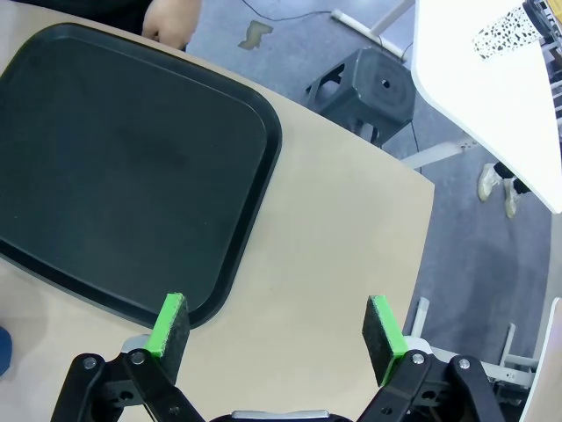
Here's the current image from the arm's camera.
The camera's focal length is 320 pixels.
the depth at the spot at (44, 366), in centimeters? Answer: 24.0 centimeters
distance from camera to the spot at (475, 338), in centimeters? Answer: 151.5 centimeters
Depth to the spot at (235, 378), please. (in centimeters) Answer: 30.8 centimeters
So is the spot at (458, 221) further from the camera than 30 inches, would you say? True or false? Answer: true
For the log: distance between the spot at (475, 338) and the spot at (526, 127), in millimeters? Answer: 1426 millimeters
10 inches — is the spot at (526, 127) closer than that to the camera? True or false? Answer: false
